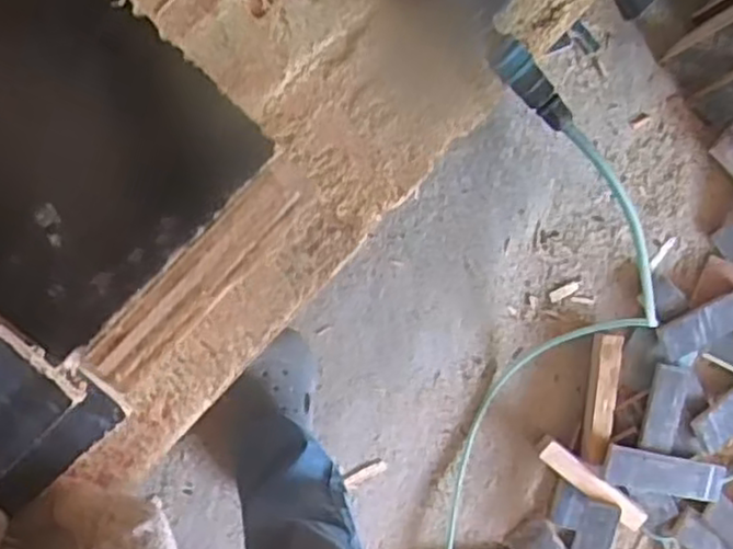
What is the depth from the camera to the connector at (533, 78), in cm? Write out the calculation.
Opposite edges: (494, 34), (560, 131)
Real size across the view ≈ 8.2 cm
Apparent size = √((560 − 494)² + (131 − 34)²) = 117 px
Focal length ≈ 780 px
Distance from the camera = focal length × real size / apparent size = 780 × 8.2 / 117 = 54.7 cm
